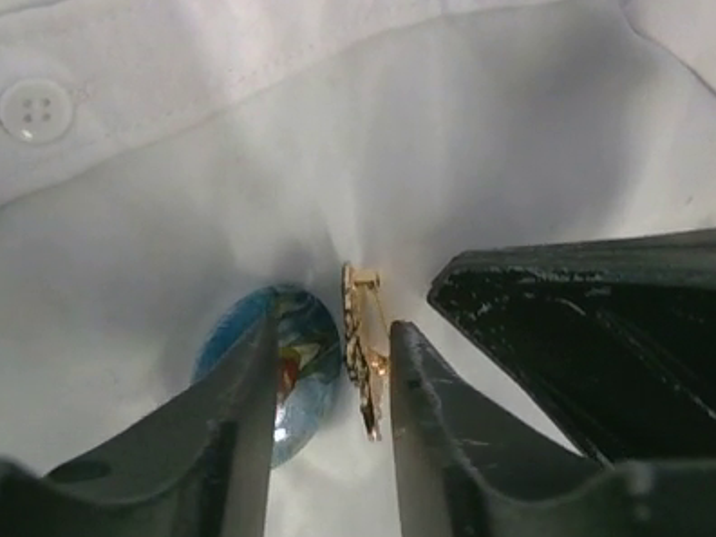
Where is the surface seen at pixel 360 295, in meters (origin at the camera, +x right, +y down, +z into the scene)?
(0.001, 0.007, 0.179)

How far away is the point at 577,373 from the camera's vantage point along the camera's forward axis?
0.15 m

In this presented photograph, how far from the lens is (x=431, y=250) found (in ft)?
0.62

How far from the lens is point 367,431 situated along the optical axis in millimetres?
197

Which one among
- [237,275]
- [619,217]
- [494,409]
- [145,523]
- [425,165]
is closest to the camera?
[145,523]

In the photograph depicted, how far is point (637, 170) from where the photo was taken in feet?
0.76

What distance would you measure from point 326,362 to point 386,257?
31mm

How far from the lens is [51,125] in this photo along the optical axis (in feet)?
0.40

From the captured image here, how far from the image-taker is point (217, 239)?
0.495 feet

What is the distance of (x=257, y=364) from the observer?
12.0cm

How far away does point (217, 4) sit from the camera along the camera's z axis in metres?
0.13

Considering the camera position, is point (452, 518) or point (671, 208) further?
point (671, 208)

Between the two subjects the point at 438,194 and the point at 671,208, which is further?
the point at 671,208

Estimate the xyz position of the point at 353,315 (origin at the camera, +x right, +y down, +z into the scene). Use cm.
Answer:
(-0.1, 1.2, 17.8)

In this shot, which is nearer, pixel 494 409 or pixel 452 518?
pixel 452 518

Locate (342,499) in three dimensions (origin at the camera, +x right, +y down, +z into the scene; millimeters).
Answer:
(-4, 66, 202)

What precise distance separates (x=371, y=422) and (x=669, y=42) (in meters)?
0.14

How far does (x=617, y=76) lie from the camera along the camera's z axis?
20.7 cm

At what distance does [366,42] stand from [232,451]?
104 millimetres

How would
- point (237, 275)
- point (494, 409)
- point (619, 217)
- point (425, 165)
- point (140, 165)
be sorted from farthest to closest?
point (619, 217), point (425, 165), point (237, 275), point (140, 165), point (494, 409)

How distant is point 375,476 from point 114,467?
14.2 cm

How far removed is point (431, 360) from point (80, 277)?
0.07 meters

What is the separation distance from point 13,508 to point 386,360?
6.13 inches
